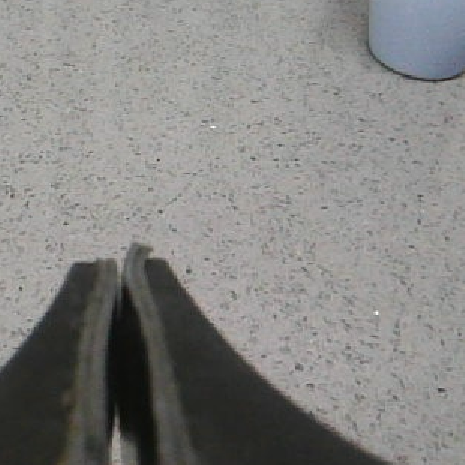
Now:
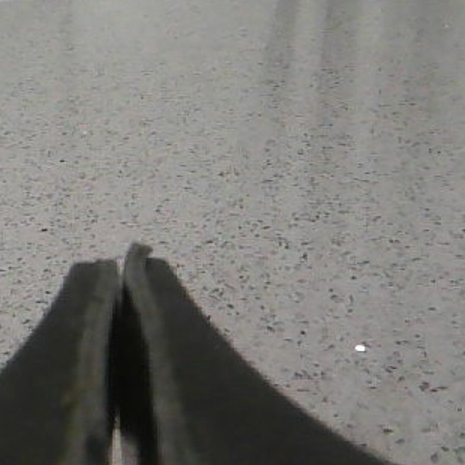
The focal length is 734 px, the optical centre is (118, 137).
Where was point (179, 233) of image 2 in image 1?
out of view
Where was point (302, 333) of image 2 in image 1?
[20, 291]
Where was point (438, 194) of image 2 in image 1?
[142, 120]
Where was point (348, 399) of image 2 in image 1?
hidden
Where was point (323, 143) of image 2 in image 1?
[50, 64]
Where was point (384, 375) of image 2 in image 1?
hidden
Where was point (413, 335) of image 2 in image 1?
hidden
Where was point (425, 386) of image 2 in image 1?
hidden
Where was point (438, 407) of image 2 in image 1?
hidden
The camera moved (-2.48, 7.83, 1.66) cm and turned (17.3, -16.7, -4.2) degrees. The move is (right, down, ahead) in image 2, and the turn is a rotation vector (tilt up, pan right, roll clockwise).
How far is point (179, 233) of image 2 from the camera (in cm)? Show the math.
Same point in image 1: out of view, so can't triangulate
Depth by eye ≈ 29.6 cm
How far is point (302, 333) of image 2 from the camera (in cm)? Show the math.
Same point in image 1: (20, 291)
Lens distortion: small
Corrected for the turn = (20, 291) rotated by (-17.3, 16.7, 4.2) degrees = (217, 547)
Shift in y = 547 - 333 = 214 px
Pixels from centre = 547 - 137 = 410 px
Depth = (focal length · move down - pixels from centre · move ahead) / shift = (734 · 7.83 - 410 · 1.66) / 214 = (5747.22 - 680.6) / 214 = 5066.62 / 214 = 23.7 cm
